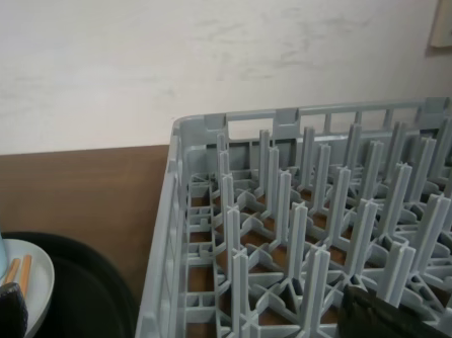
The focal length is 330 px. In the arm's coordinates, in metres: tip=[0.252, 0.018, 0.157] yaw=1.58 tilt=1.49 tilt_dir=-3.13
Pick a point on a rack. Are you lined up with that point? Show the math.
Rack: at (315, 252)
Going straight down, the gripper lands: below the image
Gap right in the image ≈ 0.078 m
Gap up in the image ≈ 0.094 m
Image right, in the arm's axes = (cos(yaw), sin(yaw)) = (cos(1.58), sin(1.58)) = (-0.009, 1.000)
Image up, in the arm's axes = (-sin(yaw), cos(yaw)) = (-1.000, -0.009)
Move = gap right × image right + gap up × image up = 0.078 × (-0.009, 1.000) + 0.094 × (-1.000, -0.009) = (-0.095, 0.077) m
New position = tip + move = (0.252, 0.018) + (-0.095, 0.077) = (0.157, 0.095) m
Distance to move = √((-0.095)² + 0.077²) = 0.122 m
Lined up (within 0.02 m)? 0.122 ≥ 0.02, so no
